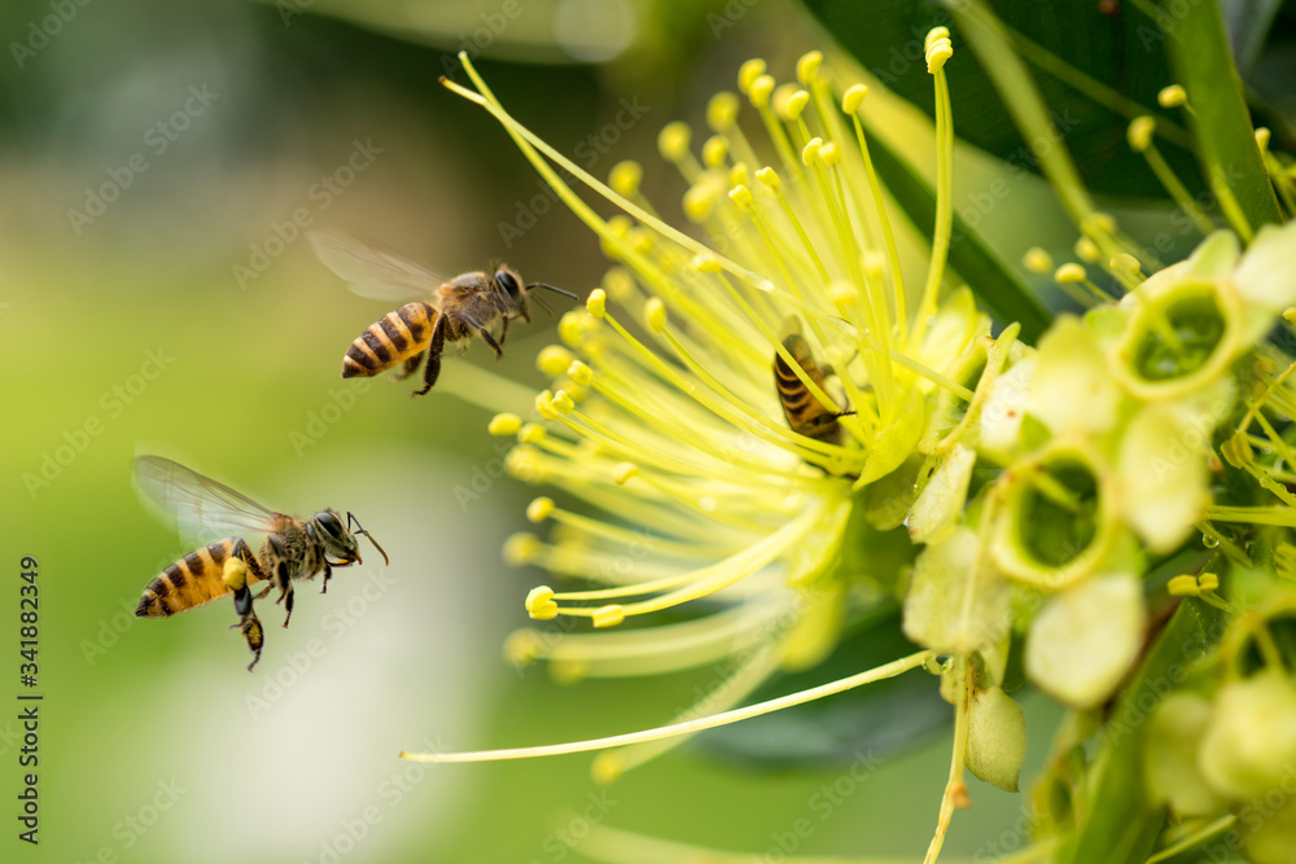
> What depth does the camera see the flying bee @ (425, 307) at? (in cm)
8.8
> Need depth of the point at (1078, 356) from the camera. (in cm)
5.9
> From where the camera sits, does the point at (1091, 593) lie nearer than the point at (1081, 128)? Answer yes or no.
yes
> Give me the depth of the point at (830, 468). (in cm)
7.8
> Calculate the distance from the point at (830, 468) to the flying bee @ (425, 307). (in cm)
2.5
